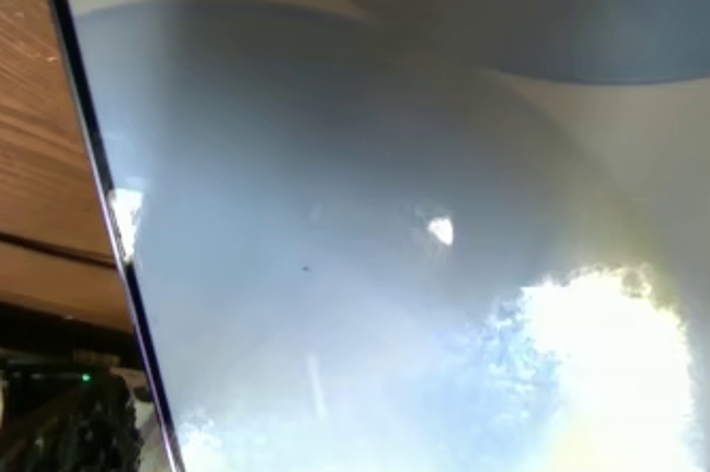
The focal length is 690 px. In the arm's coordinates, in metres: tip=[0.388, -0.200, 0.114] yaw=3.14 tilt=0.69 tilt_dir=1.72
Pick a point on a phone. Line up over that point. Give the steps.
Phone: at (462, 37)
Where the gripper would land: (426, 413)
Gap right in the image: about 0.006 m
Gap up in the image: about 0.049 m
Image right, in the arm's axes = (cos(yaw), sin(yaw)) = (cos(3.14), sin(3.14)) = (-1.000, 0.002)
Image up, in the arm's axes = (-sin(yaw), cos(yaw)) = (-0.002, -1.000)
Move = gap right * image right + gap up * image up = 0.006 * (-1.000, 0.002) + 0.049 * (-0.002, -1.000) = (-0.006, -0.049) m
New position = tip + move = (0.388, -0.200) + (-0.006, -0.049) = (0.382, -0.249) m
Length of the move = sqrt((-0.006)^2 + (-0.049)^2) = 0.049 m
Lined up before moving (within 0.02 m)? 0.049 >= 0.02, so no
